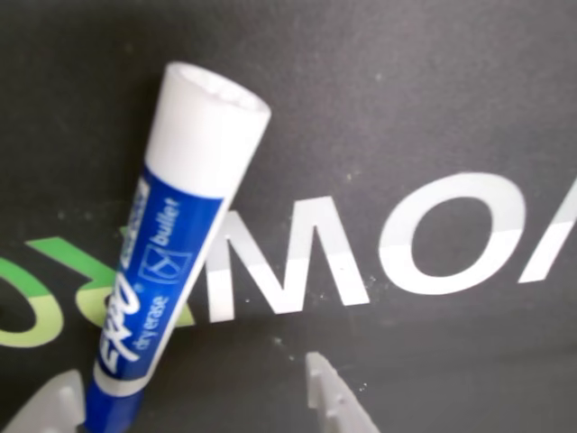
Find the depth of the spot at column 251, row 261. Report lengths in millimetres. Return JSON. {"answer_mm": 87}
Please tell me whether the spot at column 196, row 65 or the spot at column 245, row 404 is farther from the camera. Return JSON. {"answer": "spot at column 245, row 404"}
Which of the spot at column 410, row 226 and the spot at column 290, row 408 is at the greater distance from the camera? Return JSON. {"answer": "spot at column 290, row 408"}
Which one's nearer, the spot at column 509, row 391 or the spot at column 110, row 224? Return JSON. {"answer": "spot at column 110, row 224"}
Estimate the camera's range to the blue marker located at column 168, row 262. Report lengths in millimetres. Return JSON. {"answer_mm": 64}
